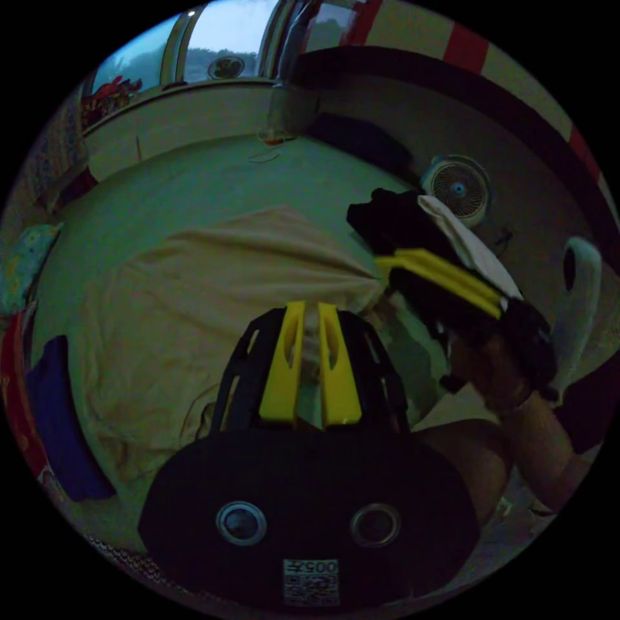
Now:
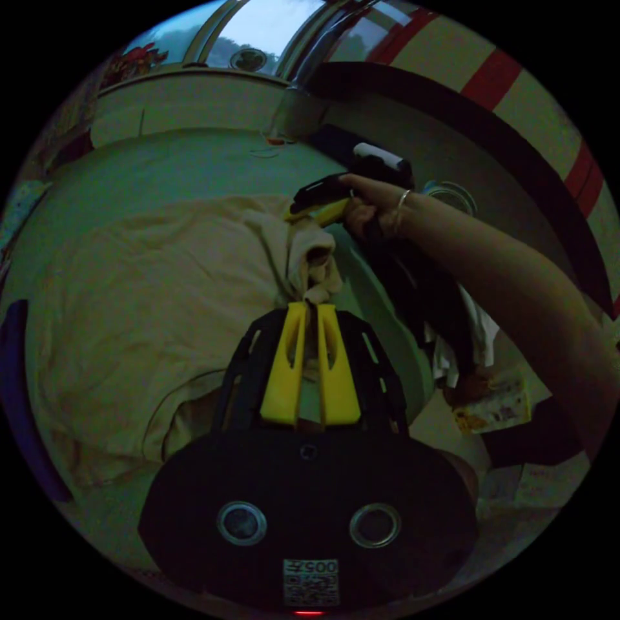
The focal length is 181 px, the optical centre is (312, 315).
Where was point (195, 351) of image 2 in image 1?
[218, 361]
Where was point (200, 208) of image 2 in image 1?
[209, 231]
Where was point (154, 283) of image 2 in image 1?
[178, 307]
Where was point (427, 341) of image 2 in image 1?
[440, 331]
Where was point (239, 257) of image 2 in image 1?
[249, 274]
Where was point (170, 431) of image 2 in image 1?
[201, 427]
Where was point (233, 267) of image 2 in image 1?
[244, 284]
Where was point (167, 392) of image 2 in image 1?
[198, 397]
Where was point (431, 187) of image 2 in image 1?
[438, 162]
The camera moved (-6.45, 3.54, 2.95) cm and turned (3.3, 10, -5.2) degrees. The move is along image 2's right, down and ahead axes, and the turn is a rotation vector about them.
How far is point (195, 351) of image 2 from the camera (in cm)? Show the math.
In image 1: (218, 361)
Lens distortion: too large to triangulate
Depth by eye ≈ 28.1 cm
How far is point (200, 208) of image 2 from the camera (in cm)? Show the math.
In image 1: (209, 231)
Lens distortion: too large to triangulate
Depth by eye ≈ 43.0 cm
